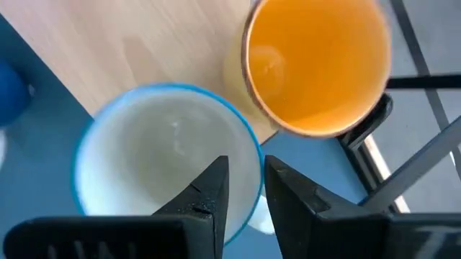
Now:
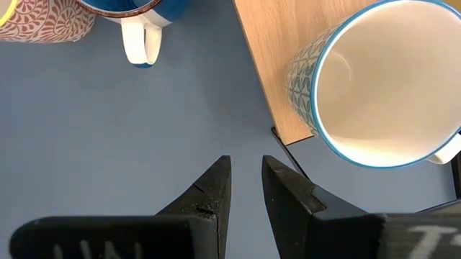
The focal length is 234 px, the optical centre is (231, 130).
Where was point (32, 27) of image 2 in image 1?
out of view
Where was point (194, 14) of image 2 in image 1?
[47, 100]
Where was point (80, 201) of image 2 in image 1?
out of view
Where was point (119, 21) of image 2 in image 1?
out of view
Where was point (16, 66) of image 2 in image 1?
out of view
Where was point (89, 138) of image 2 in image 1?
out of view
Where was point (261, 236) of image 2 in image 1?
out of view
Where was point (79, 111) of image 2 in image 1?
out of view
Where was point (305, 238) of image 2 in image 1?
on the gripper
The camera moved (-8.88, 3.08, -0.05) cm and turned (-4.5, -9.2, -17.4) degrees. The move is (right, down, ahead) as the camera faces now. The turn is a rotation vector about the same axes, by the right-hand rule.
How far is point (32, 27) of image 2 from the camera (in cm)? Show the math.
In image 1: out of view, so can't triangulate
Depth ≈ 17.2 cm
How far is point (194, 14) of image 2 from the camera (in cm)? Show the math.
In image 1: (47, 100)
Lens distortion: small
Without the rotation = (47, 100) rotated by (4.5, 9.2, 17.4) degrees = (116, 41)
Shift in x = 116 - 194 = -78 px
Pixels from centre = 116 - 231 = -115 px
Depth = (focal length · move right - pixels from centre · move ahead) / shift = (234 · (-8.88) - (-115) · (-0.05)) / (-78) = (-2077.92 - 5.75) / (-78) = -2083.67 / (-78) = 26.7 cm
